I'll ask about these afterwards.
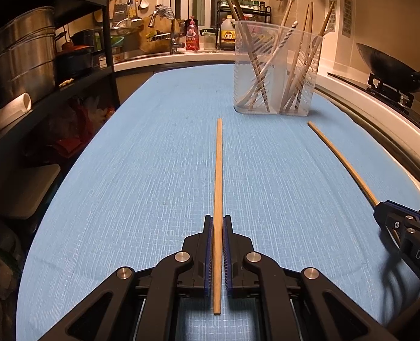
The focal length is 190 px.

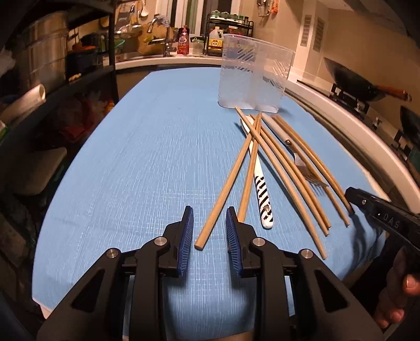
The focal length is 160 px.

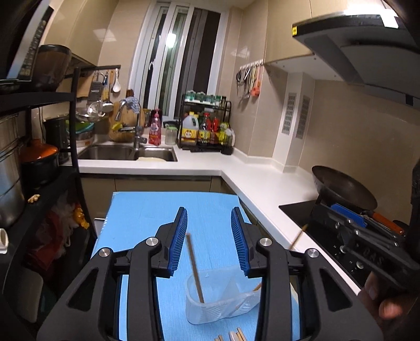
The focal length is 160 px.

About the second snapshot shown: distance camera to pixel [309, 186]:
168 mm
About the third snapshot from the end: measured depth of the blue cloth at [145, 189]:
164 mm
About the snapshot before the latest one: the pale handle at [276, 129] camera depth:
245 mm
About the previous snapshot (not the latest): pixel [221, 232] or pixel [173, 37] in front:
Pixel [221, 232]
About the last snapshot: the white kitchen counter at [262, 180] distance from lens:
841 mm
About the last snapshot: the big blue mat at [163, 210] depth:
561 mm
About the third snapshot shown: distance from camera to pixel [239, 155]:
1164 mm
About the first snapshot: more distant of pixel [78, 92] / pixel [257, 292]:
Pixel [78, 92]
